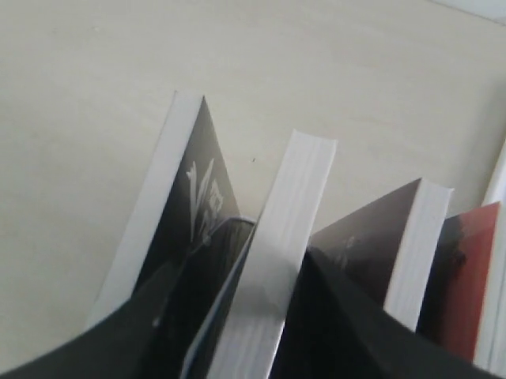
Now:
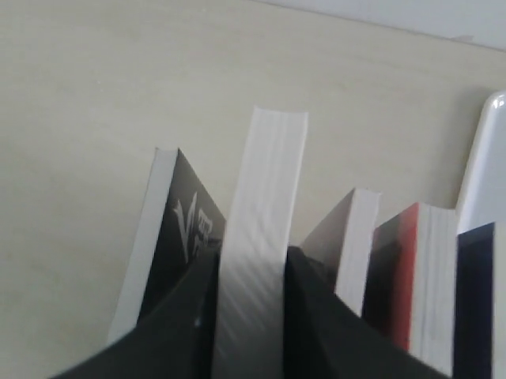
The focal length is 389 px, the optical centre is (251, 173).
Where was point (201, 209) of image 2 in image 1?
[215, 180]
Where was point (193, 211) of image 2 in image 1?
[207, 180]
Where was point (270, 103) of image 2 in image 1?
[291, 71]
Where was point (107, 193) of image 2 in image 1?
[100, 147]
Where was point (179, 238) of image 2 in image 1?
[188, 208]
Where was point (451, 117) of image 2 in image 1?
[486, 112]
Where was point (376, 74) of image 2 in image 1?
[410, 55]
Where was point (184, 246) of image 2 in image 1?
[192, 220]
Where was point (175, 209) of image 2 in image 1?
[188, 173]
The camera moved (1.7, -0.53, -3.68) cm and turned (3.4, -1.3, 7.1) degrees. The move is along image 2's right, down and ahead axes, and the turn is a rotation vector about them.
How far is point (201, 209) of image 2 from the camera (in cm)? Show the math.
Same point in image 1: (215, 180)
Lens distortion: small
Corrected for the turn = (215, 180) rotated by (-3.4, 1.3, -7.1) degrees = (226, 207)
Parallax in x = 226 − 201 = 25 px
Pixels from centre = 226 − 251 = -25 px
Depth = (focal length × move right − pixels from centre × move ahead) / parallax = (389 × 1.7 − (-25) × (-3.68)) / 25 = (661.3 − 92) / 25 = 569.3 / 25 = 22.8 cm
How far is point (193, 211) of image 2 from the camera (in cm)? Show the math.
Same point in image 1: (207, 180)
Lens distortion: small
Corrected for the turn = (207, 180) rotated by (-3.4, 1.3, -7.1) degrees = (218, 208)
Parallax in x = 218 − 193 = 25 px
Pixels from centre = 218 − 251 = -33 px
Depth = (focal length × move right − pixels from centre × move ahead) / parallax = (389 × 1.7 − (-33) × (-3.68)) / 25 = (661.3 − 121.44) / 25 = 539.86 / 25 = 21.6 cm
